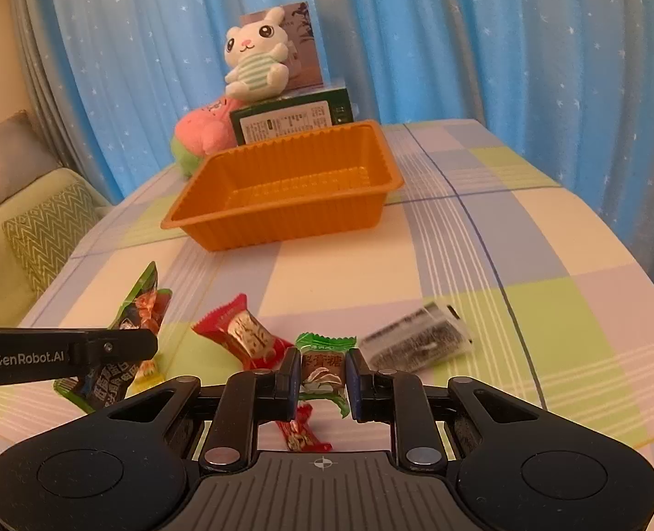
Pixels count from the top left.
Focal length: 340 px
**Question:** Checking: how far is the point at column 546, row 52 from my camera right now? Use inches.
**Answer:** Approximately 22.0 in

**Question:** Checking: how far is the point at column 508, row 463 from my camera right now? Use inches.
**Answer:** Approximately 1.9 in

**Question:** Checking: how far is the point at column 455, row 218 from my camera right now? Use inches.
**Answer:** Approximately 14.6 in

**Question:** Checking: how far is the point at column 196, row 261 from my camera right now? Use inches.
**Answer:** Approximately 15.9 in

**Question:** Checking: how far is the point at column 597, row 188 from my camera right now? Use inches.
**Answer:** Approximately 28.4 in

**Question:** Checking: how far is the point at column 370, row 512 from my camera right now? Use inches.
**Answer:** Approximately 1.6 in

